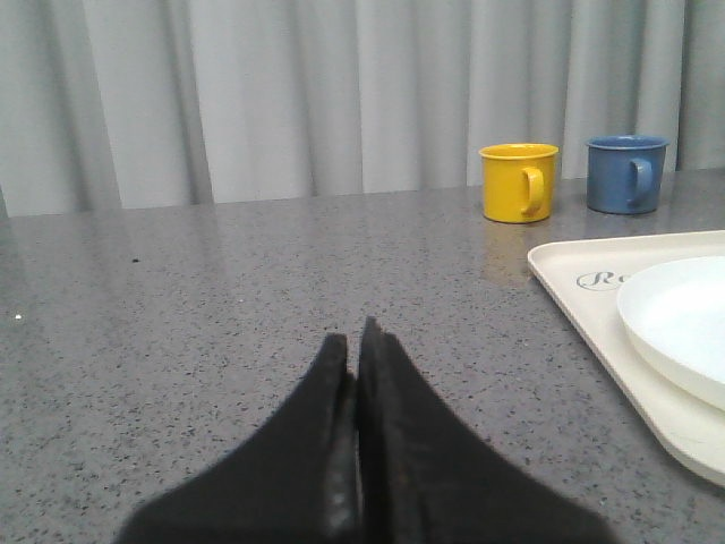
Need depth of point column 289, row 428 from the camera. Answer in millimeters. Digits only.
79
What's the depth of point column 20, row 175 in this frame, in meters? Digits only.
0.705
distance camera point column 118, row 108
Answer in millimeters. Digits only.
681
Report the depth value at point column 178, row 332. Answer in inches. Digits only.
14.8
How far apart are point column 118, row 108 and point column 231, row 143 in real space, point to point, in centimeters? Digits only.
14.0
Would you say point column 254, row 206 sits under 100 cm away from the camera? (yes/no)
yes
